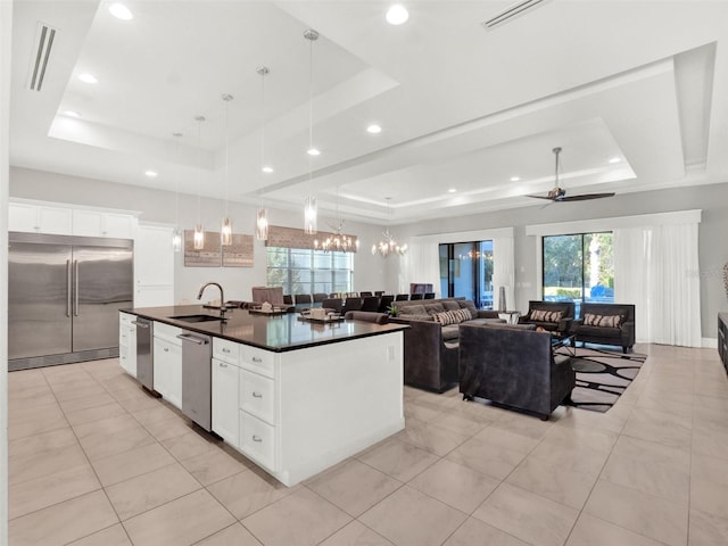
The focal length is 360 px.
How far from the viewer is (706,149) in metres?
5.04

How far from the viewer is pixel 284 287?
9406 millimetres

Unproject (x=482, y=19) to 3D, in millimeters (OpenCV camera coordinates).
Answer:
(785, -1672, 2396)

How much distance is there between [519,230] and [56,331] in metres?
9.36

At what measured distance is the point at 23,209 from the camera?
5215 mm

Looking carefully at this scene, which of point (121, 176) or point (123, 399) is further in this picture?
point (121, 176)

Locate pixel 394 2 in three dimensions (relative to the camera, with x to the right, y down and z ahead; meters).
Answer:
(0.19, -1.71, 2.29)

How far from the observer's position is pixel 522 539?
187 centimetres

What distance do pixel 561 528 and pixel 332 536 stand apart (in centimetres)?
123

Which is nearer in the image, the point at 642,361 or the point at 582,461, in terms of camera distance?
the point at 582,461

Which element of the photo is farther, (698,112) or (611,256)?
(611,256)

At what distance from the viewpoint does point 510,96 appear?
11.1ft

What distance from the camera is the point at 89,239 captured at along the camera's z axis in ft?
18.9

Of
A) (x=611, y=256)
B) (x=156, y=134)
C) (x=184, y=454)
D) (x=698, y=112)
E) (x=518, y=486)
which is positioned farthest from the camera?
(x=611, y=256)

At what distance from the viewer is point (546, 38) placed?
2.55m

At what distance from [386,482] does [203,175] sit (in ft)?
18.2

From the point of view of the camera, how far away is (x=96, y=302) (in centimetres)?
579

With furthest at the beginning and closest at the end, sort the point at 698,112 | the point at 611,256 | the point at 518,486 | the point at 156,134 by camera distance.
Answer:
1. the point at 611,256
2. the point at 156,134
3. the point at 698,112
4. the point at 518,486

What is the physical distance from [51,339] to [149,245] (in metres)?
2.00

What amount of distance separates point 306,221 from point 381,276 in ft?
28.8

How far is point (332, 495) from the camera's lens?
7.39 feet

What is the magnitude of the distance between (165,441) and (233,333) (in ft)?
3.73

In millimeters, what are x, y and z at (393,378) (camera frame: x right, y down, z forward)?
(248, 898, 3098)
